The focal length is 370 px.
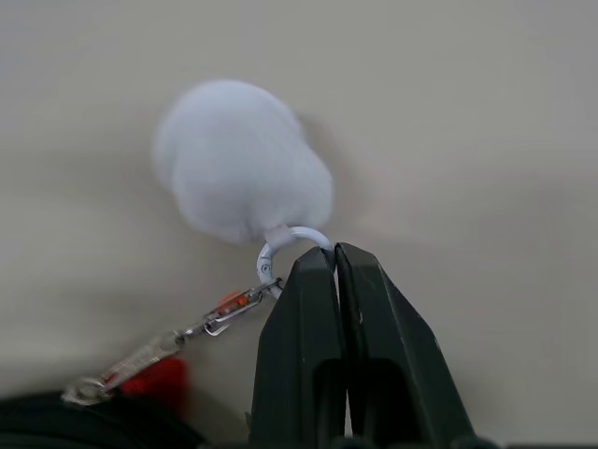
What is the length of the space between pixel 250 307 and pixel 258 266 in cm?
2.3

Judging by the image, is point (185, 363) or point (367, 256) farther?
point (185, 363)

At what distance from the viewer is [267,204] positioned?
9.9 centimetres

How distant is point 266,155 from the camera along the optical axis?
0.333 ft

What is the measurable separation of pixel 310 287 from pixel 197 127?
56mm

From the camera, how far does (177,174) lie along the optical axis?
0.104 m

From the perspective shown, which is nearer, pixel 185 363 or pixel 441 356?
pixel 441 356

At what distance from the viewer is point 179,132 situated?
10.3 centimetres

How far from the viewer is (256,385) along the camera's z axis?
0.200ft

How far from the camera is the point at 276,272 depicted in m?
0.102

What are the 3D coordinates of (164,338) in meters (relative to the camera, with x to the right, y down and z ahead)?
(-0.043, 0.037, 0.121)

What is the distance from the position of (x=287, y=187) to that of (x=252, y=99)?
1.09 inches

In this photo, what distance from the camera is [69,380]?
12.2 cm

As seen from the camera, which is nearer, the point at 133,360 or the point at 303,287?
the point at 303,287

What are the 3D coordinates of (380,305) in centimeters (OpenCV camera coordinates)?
(1.6, 1.5, 7.0)

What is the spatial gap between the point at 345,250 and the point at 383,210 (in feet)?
0.159

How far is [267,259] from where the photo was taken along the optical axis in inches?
3.76

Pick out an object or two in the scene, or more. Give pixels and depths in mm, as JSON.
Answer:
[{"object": "white fluffy pompom", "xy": [238, 164], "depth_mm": 99}]
